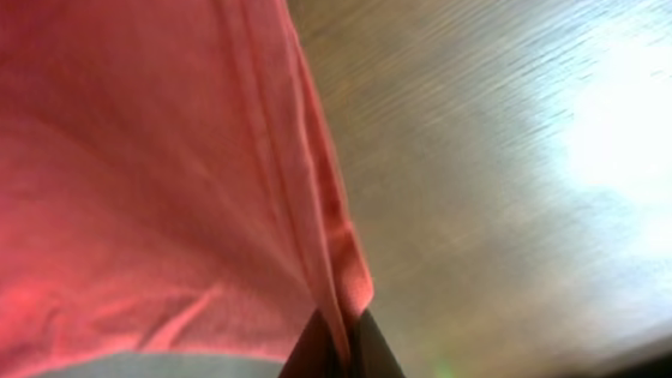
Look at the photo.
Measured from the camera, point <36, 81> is one hundred thirty-five millimetres away.
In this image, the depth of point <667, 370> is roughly two hundred fifteen millimetres.
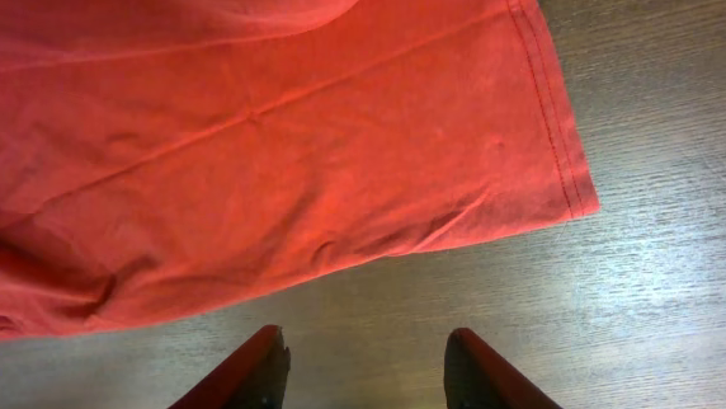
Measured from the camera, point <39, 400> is three hundred sixty-eight millimetres away.
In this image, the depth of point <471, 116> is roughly two hundred thirty-two millimetres.
